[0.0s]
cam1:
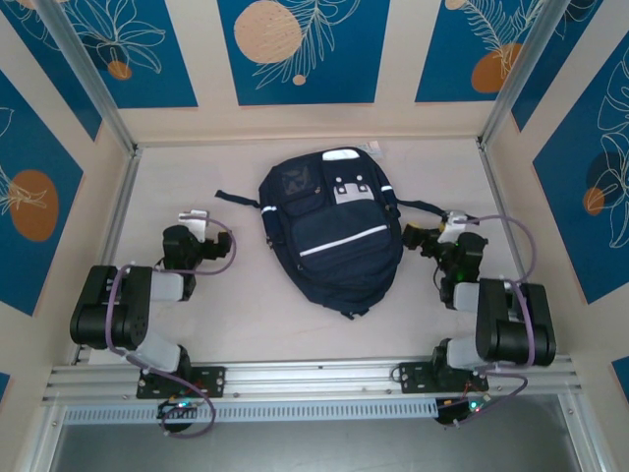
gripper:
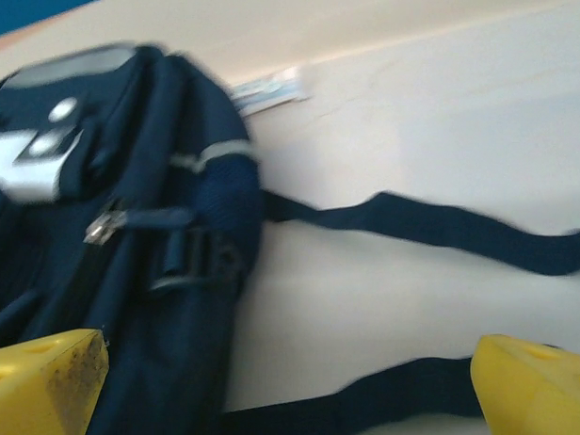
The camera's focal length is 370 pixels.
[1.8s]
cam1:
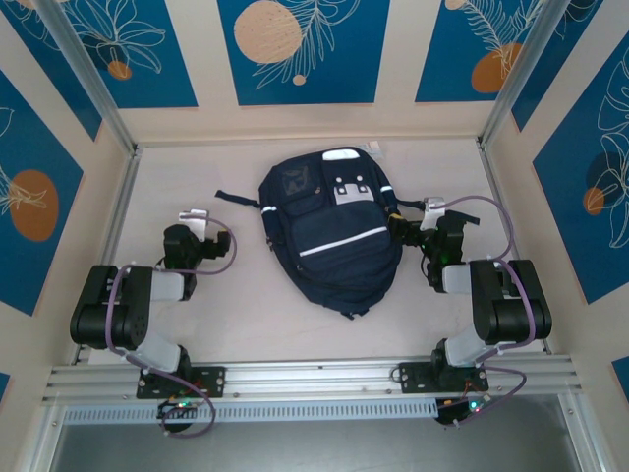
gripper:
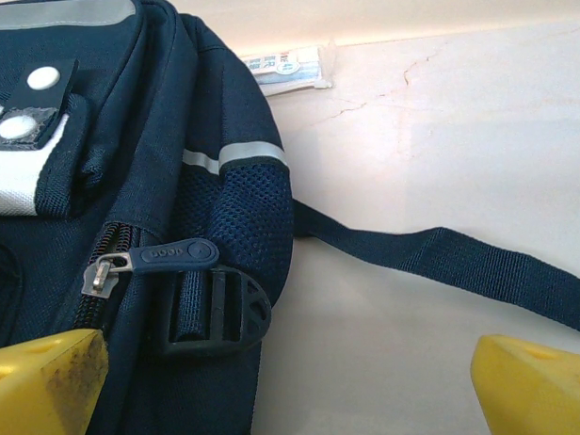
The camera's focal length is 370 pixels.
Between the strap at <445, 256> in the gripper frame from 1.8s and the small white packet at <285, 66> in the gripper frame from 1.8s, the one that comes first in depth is the strap.
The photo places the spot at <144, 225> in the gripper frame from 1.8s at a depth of 13.2 centimeters.
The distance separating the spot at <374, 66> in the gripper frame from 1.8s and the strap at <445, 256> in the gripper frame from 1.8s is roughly 23.8 centimeters.
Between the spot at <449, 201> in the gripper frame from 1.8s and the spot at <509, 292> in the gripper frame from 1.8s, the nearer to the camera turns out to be the spot at <509, 292> in the gripper frame from 1.8s.
